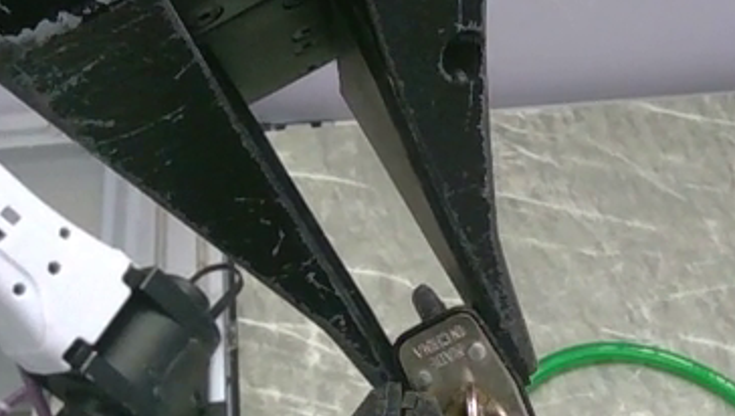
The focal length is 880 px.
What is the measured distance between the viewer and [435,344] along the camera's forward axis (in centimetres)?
15.3

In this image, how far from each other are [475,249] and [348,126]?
56.8 centimetres

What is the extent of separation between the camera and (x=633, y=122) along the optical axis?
72.0 cm

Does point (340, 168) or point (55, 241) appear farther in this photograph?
point (340, 168)

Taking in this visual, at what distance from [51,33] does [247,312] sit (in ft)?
1.71

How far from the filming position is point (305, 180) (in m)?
0.69

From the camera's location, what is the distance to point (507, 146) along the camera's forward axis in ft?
2.31

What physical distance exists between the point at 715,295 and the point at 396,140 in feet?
1.72

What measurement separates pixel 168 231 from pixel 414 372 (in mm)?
529

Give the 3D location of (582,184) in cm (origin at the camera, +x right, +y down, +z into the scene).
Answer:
(16.9, -1.8, 67.9)

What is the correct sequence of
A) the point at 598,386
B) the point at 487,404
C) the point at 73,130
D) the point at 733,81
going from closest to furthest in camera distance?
the point at 73,130, the point at 487,404, the point at 598,386, the point at 733,81

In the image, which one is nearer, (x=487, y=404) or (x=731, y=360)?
(x=487, y=404)

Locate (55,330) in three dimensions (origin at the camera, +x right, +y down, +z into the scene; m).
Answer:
(-0.143, 0.057, 0.411)

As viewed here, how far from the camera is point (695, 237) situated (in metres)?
0.65

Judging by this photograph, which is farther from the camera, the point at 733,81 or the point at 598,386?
the point at 733,81

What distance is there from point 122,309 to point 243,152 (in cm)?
32.5

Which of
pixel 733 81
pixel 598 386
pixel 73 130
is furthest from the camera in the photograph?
pixel 733 81

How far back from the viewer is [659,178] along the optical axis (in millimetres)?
682

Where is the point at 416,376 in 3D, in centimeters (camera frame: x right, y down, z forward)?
(0.9, 3.0, 15.2)

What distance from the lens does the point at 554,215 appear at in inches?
26.01

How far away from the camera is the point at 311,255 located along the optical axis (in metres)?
0.15

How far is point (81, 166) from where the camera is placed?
27.62 inches

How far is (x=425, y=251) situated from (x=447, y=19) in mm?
515
